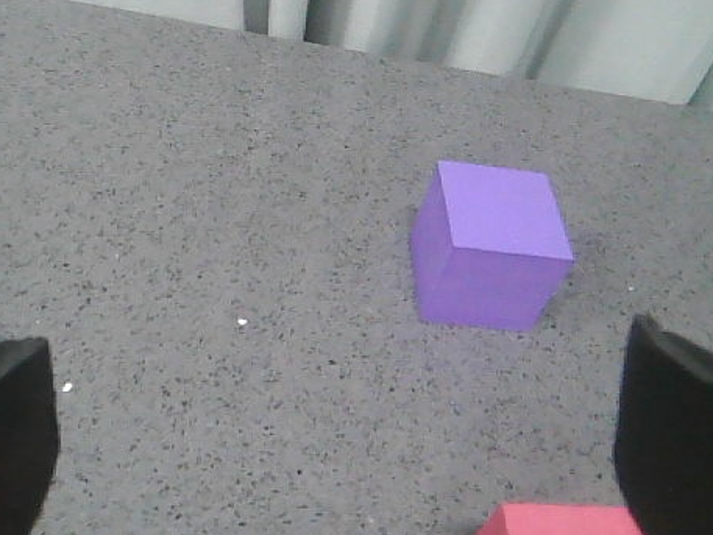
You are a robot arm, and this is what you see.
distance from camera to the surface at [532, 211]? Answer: Around 15.3 in.
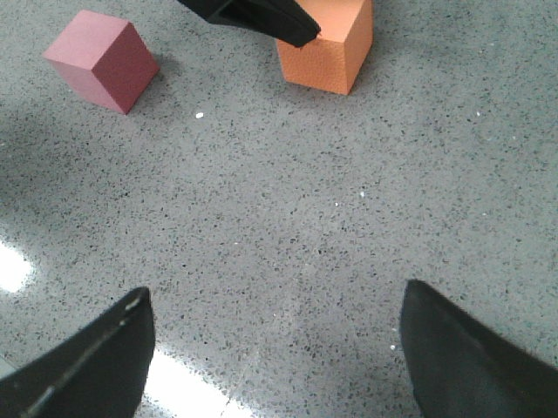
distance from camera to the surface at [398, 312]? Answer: Around 11.1 in.
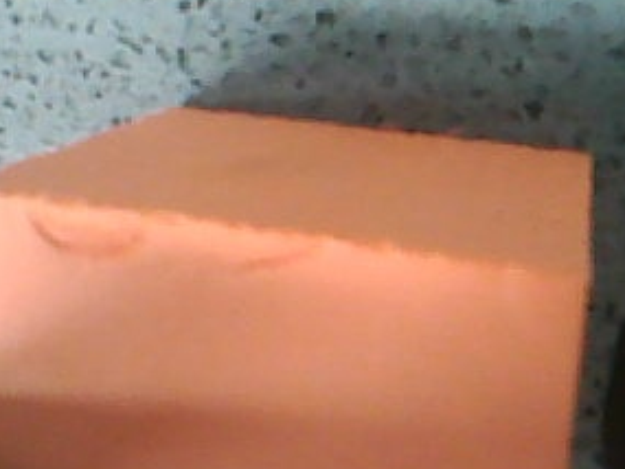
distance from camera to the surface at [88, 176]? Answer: Around 4.4 in.
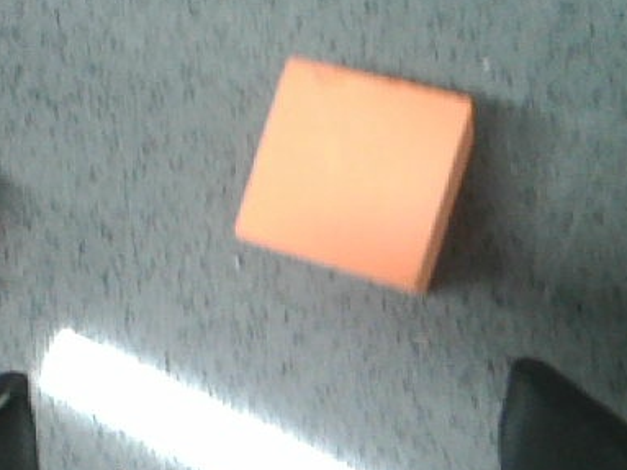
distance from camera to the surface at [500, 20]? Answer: Around 12.0 in.
